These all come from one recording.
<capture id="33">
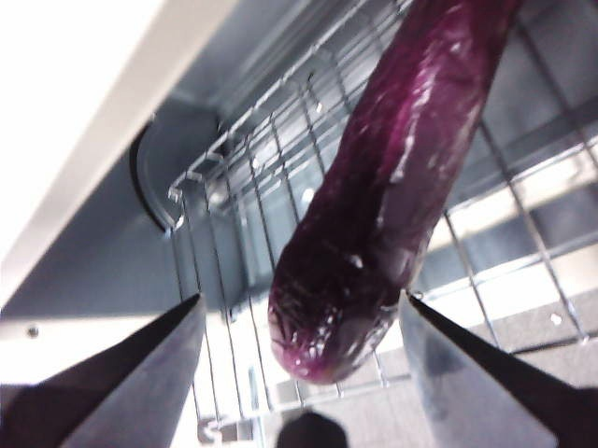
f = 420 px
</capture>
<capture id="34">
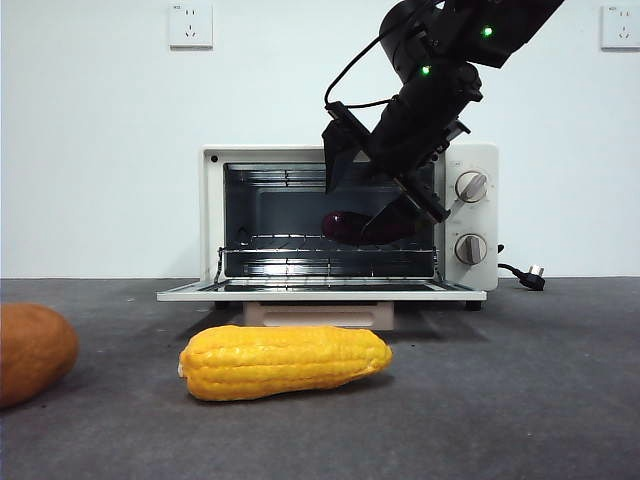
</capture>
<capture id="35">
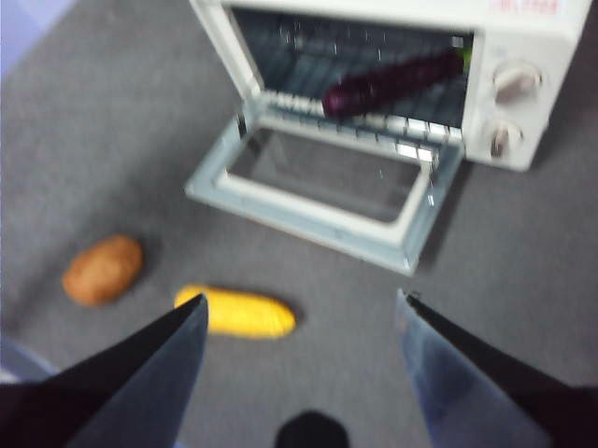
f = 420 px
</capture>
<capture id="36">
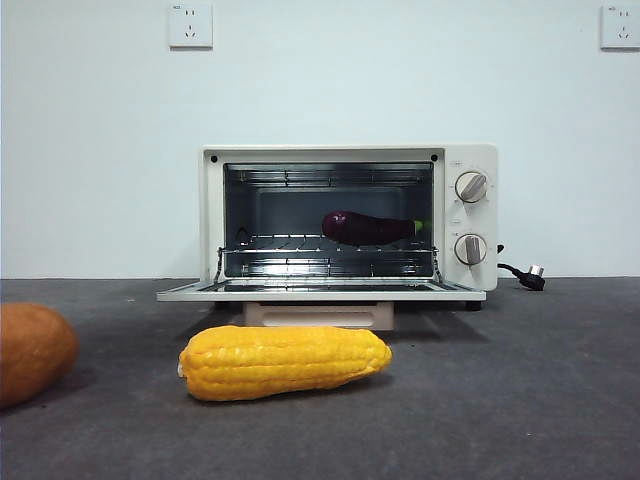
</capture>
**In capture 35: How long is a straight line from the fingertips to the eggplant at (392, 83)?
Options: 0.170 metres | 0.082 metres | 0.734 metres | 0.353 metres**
0.353 metres

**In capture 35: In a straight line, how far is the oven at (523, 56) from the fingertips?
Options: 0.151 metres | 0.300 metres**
0.300 metres

